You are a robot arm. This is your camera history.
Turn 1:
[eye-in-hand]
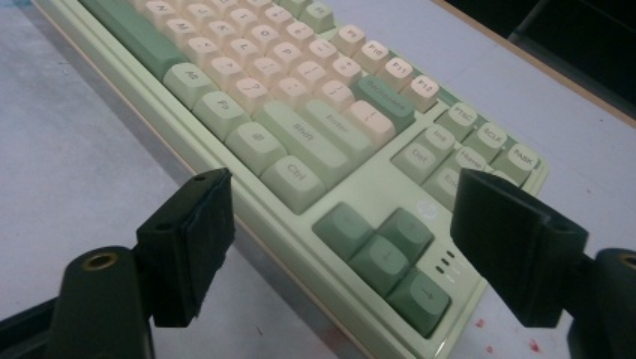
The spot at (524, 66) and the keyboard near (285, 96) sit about 31.6 cm from each other.
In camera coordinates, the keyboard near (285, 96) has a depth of 16.1 cm.
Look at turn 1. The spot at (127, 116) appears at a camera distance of 16.3 cm.
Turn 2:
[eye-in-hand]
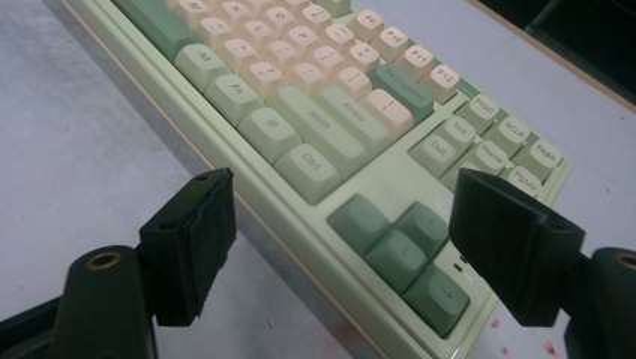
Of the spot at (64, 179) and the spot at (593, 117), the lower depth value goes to the spot at (64, 179).
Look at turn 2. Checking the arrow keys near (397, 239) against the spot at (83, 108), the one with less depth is the arrow keys near (397, 239).
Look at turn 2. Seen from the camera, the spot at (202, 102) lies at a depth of 13.9 cm.
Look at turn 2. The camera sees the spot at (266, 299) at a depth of 12.2 cm.
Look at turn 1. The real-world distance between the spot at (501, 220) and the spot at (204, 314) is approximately 10.4 cm.
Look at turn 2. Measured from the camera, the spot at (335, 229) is 12.2 cm away.
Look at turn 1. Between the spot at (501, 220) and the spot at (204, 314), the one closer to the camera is the spot at (501, 220).
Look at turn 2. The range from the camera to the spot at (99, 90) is 15.3 cm.
